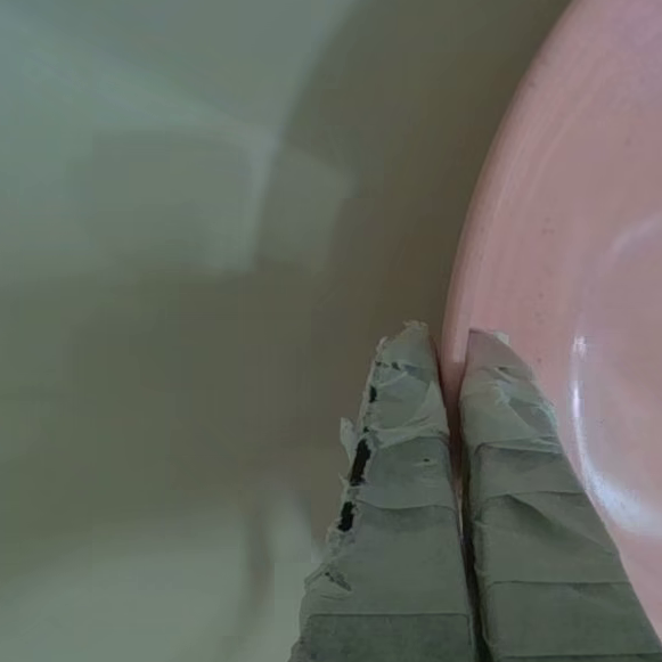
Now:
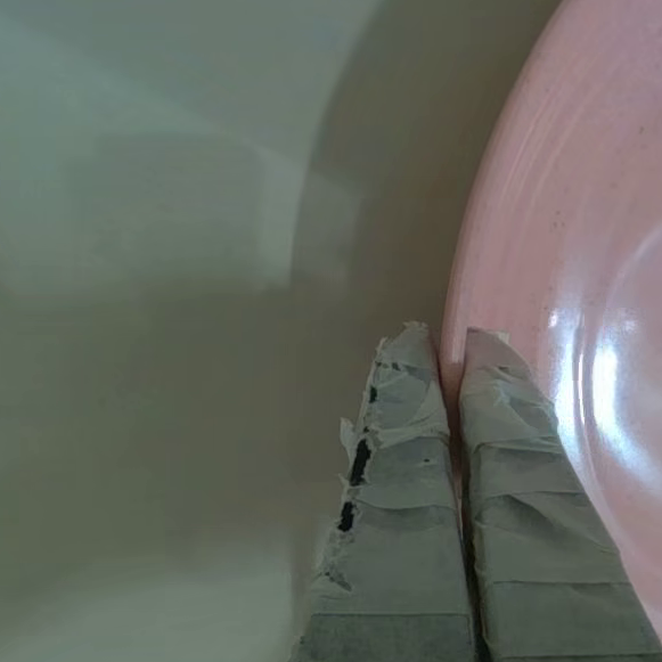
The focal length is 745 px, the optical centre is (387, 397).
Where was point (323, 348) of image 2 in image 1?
[357, 264]
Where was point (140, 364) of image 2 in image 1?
[192, 277]
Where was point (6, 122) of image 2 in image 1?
[71, 46]
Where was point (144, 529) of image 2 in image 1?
[194, 435]
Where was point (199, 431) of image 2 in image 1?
[245, 342]
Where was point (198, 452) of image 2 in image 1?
[244, 362]
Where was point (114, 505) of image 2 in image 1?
[167, 412]
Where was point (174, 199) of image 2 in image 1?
[223, 121]
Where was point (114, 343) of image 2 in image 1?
[168, 257]
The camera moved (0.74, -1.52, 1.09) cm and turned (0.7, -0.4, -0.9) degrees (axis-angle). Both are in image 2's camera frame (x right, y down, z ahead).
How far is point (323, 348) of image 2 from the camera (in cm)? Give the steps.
Match in image 1: (357, 264)
Lens distortion: small
Corrected for the turn = (357, 264) rotated by (-0.7, 0.4, 0.9) degrees = (364, 273)
Shift in y = 273 - 348 = -75 px
Pixels from centre = 273 - 397 = -124 px
Depth = (focal length · move down - pixels from centre · move ahead) / shift = (745 · (-1.52) - (-124) · 1.09) / (-75) = (-1132.4 - (-135.16)) / (-75) = -997.24 / (-75) = 13.3 cm
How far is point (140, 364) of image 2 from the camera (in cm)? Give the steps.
Match in image 1: (192, 277)
Lens distortion: small
Corrected for the turn = (192, 277) rotated by (-0.7, 0.4, 0.9) degrees = (200, 284)
Shift in y = 284 - 364 = -80 px
Pixels from centre = 284 - 397 = -113 px
Depth = (focal length · move down - pixels from centre · move ahead) / shift = (745 · (-1.52) - (-113) · 1.09) / (-80) = (-1132.4 - (-123.17)) / (-80) = -1009.23 / (-80) = 12.6 cm
